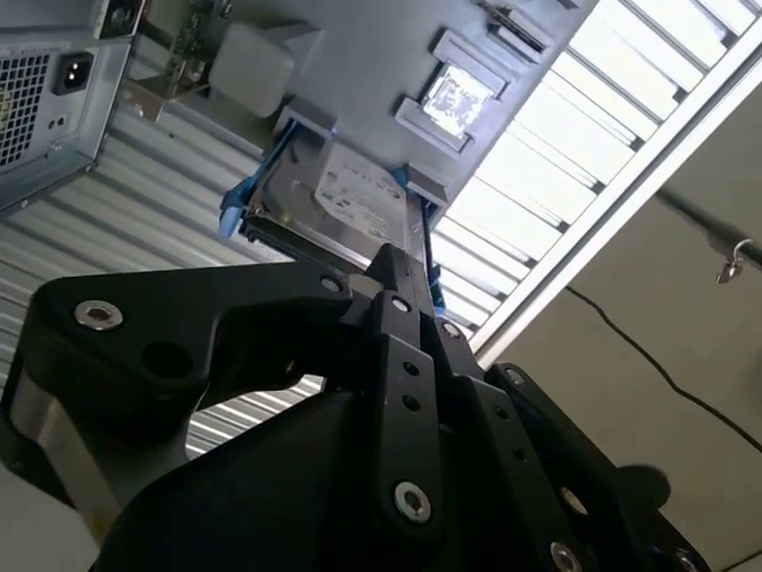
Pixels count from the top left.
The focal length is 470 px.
the square silver processor @ x=456, y=100 grip opening (mm) = 37
measured depth of the square silver processor @ x=456, y=100 (mm) = 313
